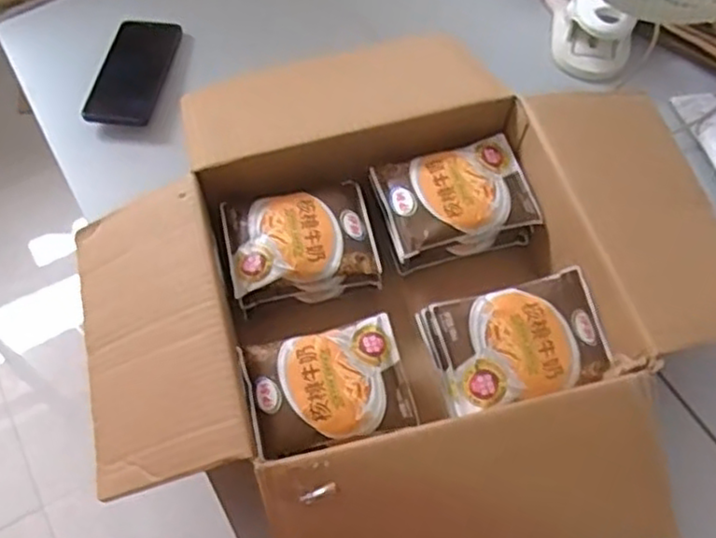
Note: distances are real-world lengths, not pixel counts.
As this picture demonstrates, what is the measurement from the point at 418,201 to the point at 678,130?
0.32 metres

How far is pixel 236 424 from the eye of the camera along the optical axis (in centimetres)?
50.6

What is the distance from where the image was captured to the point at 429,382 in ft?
2.13

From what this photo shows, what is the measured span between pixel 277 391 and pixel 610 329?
0.919ft

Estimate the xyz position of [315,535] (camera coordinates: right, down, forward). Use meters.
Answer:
(-0.031, 0.194, 0.498)

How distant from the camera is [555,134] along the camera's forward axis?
2.146ft

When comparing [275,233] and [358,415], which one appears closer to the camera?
[358,415]

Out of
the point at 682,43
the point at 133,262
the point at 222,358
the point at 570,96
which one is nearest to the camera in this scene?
the point at 222,358

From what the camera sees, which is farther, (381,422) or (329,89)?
(329,89)

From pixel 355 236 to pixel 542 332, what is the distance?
180 millimetres

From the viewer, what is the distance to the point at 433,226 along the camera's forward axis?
2.110ft

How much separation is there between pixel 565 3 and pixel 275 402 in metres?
0.60

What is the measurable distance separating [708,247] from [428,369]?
26.1cm

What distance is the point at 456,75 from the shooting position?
2.260ft

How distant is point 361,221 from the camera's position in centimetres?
64.6

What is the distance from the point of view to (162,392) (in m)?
0.54

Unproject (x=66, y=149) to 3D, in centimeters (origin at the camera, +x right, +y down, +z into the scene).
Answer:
(-31.6, -12.9, 73.9)

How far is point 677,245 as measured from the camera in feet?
2.10

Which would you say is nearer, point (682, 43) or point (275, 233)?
point (275, 233)

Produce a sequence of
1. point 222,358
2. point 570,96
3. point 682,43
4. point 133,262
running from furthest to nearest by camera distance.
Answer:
1. point 682,43
2. point 570,96
3. point 133,262
4. point 222,358

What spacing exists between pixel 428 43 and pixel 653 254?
301mm

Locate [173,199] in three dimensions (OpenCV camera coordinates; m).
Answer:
(-0.161, -0.060, 0.600)

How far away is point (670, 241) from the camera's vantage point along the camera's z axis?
25.23 inches
